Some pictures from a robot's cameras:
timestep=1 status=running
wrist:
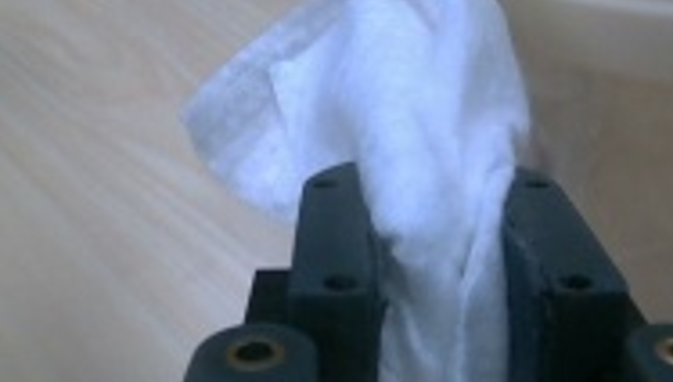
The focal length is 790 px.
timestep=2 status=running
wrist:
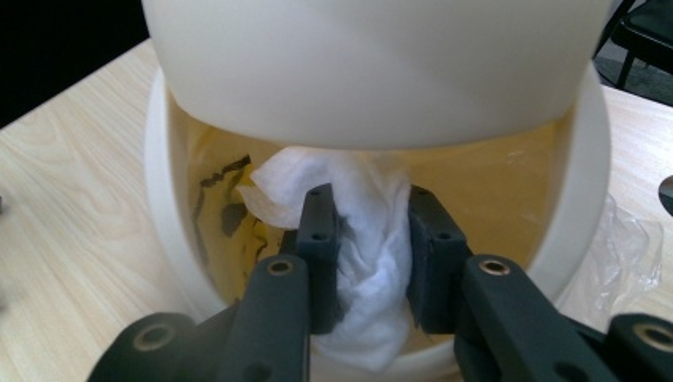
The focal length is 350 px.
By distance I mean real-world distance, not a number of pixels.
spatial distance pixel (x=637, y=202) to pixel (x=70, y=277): 41.4cm.
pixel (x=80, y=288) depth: 25.4cm.
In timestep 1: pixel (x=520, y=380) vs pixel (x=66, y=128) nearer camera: Pixel (x=520, y=380).
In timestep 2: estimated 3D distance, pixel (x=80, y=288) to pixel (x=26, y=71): 40.3cm.
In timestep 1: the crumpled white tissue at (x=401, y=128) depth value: 10.0cm.
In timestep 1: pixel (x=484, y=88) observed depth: 10.8cm.
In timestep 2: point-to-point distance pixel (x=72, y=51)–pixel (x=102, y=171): 30.6cm.
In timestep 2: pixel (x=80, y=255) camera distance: 27.0cm.
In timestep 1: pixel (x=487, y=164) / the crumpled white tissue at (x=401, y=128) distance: 1.2cm.
